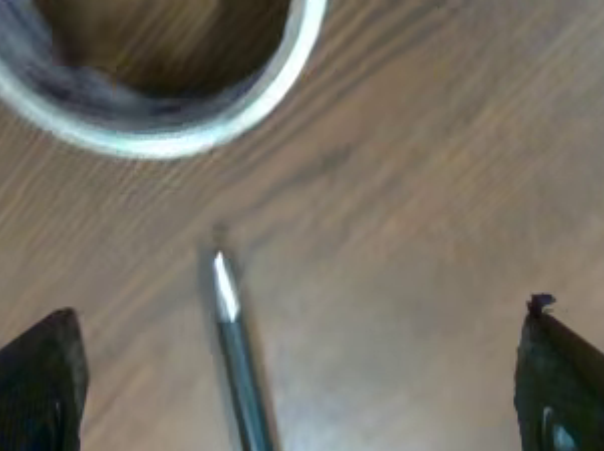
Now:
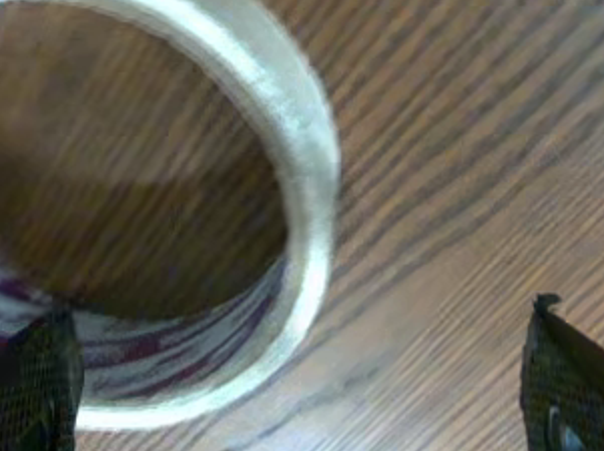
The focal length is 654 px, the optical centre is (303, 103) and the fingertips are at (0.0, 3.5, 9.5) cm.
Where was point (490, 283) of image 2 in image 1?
[442, 79]
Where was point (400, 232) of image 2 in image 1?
[374, 31]
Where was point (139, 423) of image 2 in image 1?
[163, 149]
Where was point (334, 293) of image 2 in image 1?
[319, 82]
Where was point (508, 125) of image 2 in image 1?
out of view
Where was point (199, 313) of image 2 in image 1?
[213, 93]
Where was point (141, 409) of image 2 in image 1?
[166, 135]
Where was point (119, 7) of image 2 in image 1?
out of view
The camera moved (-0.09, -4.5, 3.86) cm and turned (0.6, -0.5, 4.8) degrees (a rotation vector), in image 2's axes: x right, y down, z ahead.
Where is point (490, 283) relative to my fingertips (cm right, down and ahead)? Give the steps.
Same point in image 1: (442, 79)
Lens distortion: small
Without the rotation = (442, 79) rotated by (-0.6, 0.5, -4.8) degrees = (446, 74)
Disparity in y = 74 − 283 = -209 px
Pixels from centre = 74 − 103 = -29 px
Depth = (focal length × move down − pixels from centre × move ahead) ÷ disparity = (654 × (-4.5) − (-29) × 3.86) ÷ (-209) = (-2943 − (-111.94)) ÷ (-209) = -2831.06 ÷ (-209) = 13.5 cm
Right of the camera = (x − centre x) × depth ÷ focal length = (490 − 303) × 13.5 ÷ 654 = 3.9 cm
Down from the camera = (y − centre y) × depth ÷ focal length = (283 − 103) × 13.5 ÷ 654 = 3.7 cm
From the fingertips = (right, down, depth) − fingertips = (3.9, 3.7, 13.5) − (0.0, 3.5, 9.5) = (3.9, 0.2, 4.0) cm
Would the fingertips close on that exact spot? no
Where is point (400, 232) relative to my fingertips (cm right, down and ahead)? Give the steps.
Same point in image 1: (374, 31)
Lens distortion: small
Without the rotation = (374, 31) rotated by (-0.6, 0.5, -4.8) degrees = (374, 32)
Disparity in y = 32 − 232 = -200 px
Pixels from centre = 32 − 103 = -71 px
Depth = (focal length × move down − pixels from centre × move ahead) ÷ disparity = (654 × (-4.5) − (-71) × 3.86) ÷ (-200) = (-2943 − (-274.06)) ÷ (-200) = -2668.94 ÷ (-200) = 13.3 cm
Right of the camera = (x − centre x) × depth ÷ focal length = (400 − 303) × 13.3 ÷ 654 = 2.0 cm
Down from the camera = (y − centre y) × depth ÷ focal length = (232 − 103) × 13.3 ÷ 654 = 2.6 cm
From the fingertips = (right, down, depth) − fingertips = (2.0, 2.6, 13.3) − (0.0, 3.5, 9.5) = (2.0, -0.9, 3.8) cm
Would the fingertips close on that exact spot? no
